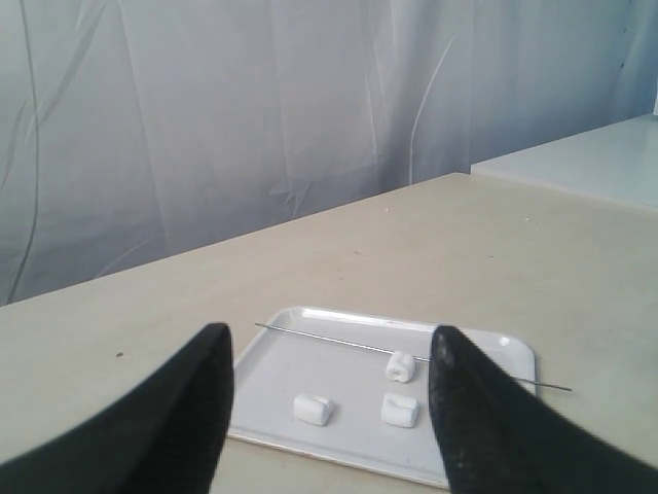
tool tip to the skewer, distance please
a. 10.0 inches b. 16.9 inches
b.
How far is the white rectangular tray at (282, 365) displaced sideways from the gripper fingers?
a. 1.8 inches to the right b. 1.8 inches to the left
b.
If the gripper moves 5 inches in the direction it points, is it still short of the white rectangular tray, or not?
a. No b. Yes
b.
how much up/down does the arm need to go, in the gripper frame, to face the white rectangular tray straight on
a. 8.9 inches down b. 8.9 inches up
a.
